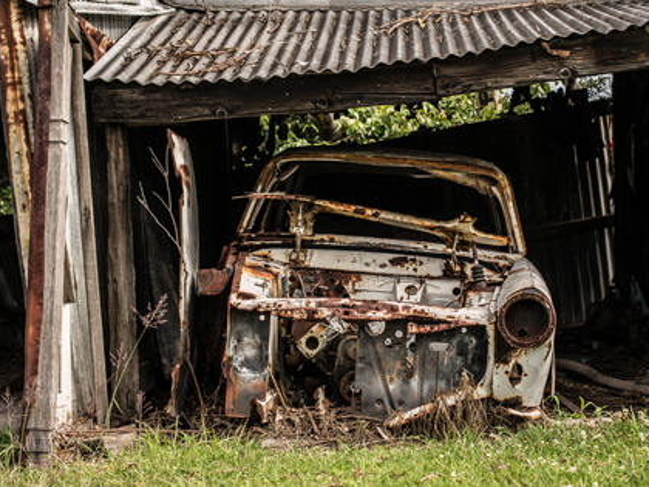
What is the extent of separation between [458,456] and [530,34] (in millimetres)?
2441

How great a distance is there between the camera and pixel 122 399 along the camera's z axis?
4.38 metres

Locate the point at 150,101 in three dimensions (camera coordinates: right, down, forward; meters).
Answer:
(-1.04, -0.85, 4.43)

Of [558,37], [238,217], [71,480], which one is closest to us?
[71,480]

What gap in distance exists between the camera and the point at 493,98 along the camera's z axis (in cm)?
1054

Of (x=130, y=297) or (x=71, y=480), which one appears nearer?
(x=71, y=480)

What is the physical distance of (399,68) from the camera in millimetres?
4297

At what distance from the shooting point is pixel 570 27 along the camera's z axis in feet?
13.8

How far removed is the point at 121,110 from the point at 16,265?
115 inches

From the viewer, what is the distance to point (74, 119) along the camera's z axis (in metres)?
4.13

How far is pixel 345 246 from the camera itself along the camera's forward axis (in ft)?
15.2

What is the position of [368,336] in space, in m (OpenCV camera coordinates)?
(0.23, 0.49, 3.77)

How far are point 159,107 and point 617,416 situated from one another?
3.20 meters

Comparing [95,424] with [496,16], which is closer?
[95,424]

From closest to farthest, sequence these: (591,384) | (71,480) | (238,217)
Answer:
(71,480) < (591,384) < (238,217)

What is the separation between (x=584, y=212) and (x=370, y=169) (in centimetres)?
324

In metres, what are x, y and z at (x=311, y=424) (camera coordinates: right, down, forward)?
(-0.07, 0.95, 3.81)

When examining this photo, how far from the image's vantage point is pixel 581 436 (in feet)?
11.6

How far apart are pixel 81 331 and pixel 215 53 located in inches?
77.4

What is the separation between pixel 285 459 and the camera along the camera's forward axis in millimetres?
3457

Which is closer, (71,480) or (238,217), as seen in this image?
(71,480)

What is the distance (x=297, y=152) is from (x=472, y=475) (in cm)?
243

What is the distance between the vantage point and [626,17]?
4.14m
